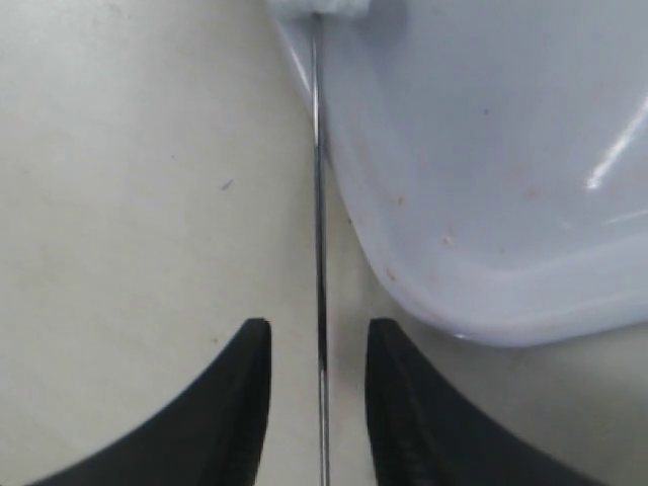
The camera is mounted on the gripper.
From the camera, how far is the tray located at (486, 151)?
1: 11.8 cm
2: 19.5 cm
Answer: 1
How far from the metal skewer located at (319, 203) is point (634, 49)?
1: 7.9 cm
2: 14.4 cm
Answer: 1
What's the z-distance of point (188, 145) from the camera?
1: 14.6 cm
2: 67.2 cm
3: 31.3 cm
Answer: 1
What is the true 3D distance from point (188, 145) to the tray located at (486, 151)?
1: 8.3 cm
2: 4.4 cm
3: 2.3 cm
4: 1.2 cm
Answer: 1
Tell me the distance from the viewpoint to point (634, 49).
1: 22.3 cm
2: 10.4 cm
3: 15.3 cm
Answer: 2
